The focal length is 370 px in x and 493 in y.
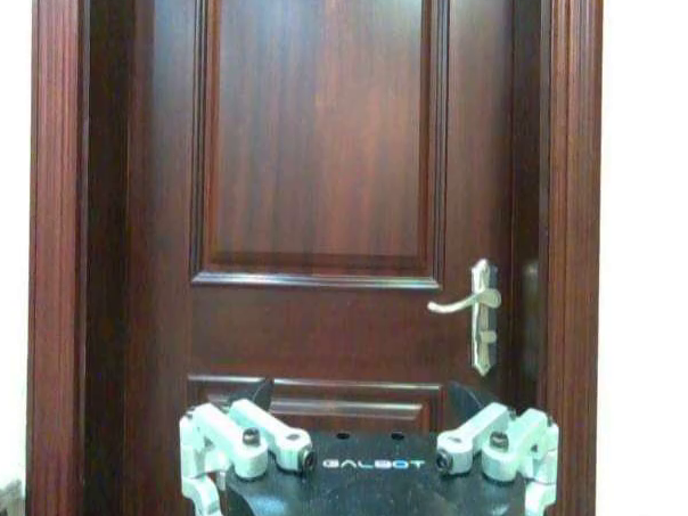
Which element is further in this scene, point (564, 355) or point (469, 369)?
point (469, 369)

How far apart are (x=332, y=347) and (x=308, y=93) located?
13.48 inches

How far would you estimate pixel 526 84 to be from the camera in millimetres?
601

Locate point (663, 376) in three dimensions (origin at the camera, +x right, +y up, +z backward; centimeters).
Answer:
(47.0, -13.1, -53.6)

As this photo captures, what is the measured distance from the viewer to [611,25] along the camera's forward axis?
1.800 feet

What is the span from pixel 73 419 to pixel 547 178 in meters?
0.764

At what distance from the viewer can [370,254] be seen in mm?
653

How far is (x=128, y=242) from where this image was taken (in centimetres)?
65.8

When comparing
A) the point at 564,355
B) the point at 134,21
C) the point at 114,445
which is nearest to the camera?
the point at 564,355

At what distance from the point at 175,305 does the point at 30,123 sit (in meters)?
0.295

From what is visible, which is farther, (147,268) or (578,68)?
(147,268)

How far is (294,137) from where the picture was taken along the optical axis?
2.172 feet

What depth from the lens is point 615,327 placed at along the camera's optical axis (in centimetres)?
53.9

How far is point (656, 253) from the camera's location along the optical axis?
539 millimetres

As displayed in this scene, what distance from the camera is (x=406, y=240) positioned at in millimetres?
651

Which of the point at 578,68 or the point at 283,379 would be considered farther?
the point at 283,379

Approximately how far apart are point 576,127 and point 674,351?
0.287 metres

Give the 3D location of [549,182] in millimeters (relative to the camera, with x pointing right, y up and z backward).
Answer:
(304, 83, -543)

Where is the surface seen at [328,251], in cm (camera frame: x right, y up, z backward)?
(-2.7, 0.9, -65.5)

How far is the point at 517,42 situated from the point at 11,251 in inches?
33.93

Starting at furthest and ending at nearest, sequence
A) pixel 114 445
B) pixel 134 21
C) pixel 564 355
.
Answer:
1. pixel 134 21
2. pixel 114 445
3. pixel 564 355

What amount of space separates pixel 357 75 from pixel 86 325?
541mm

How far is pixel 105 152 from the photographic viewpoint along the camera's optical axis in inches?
23.90
